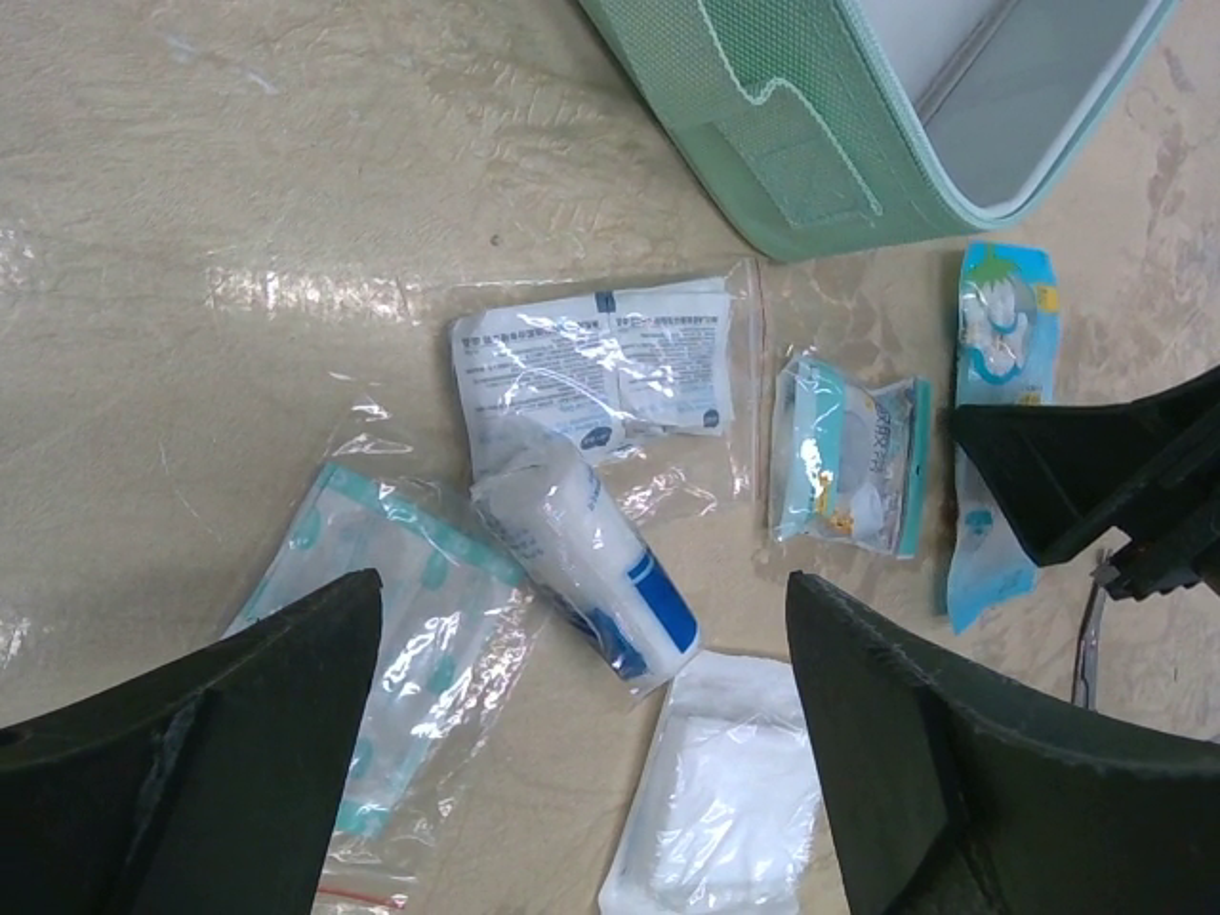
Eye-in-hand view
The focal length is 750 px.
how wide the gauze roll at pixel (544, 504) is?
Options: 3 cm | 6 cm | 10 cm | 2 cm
3 cm
